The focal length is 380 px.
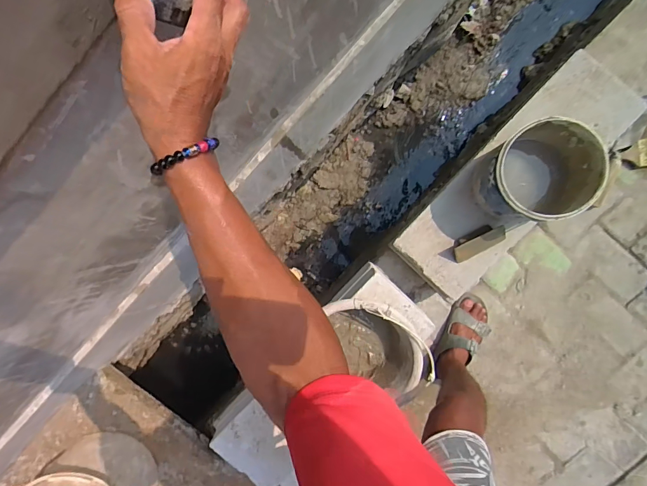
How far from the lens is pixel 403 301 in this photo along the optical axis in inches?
33.64

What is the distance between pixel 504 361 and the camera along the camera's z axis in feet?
3.298

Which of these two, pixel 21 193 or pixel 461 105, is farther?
pixel 461 105

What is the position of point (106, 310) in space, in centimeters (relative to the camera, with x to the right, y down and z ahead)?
(-45.1, 14.1, 79.0)

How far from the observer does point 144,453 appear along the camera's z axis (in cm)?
100.7

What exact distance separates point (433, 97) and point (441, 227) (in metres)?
0.607

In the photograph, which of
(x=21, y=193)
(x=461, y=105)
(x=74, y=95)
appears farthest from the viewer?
(x=461, y=105)

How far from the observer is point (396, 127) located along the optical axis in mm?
1293

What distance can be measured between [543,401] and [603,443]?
0.146 m

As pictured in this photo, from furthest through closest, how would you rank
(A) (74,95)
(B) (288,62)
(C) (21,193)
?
(B) (288,62)
(C) (21,193)
(A) (74,95)

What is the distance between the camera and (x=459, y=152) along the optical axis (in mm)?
1244

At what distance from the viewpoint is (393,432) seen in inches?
10.51

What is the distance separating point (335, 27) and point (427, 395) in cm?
94.1

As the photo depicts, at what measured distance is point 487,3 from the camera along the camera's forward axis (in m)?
1.200

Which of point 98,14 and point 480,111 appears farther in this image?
point 480,111

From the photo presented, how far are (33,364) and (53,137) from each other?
1.822ft

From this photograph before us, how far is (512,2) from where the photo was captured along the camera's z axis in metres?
1.178

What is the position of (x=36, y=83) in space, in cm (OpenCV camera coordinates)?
(-22.0, -12.2, 29.1)

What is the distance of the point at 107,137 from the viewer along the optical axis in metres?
0.414

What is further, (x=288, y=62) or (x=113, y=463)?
(x=113, y=463)

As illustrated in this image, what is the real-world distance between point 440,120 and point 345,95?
0.557 metres

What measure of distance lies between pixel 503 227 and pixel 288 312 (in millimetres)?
629

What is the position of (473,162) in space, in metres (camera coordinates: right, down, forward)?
(0.326, -0.175, 0.824)
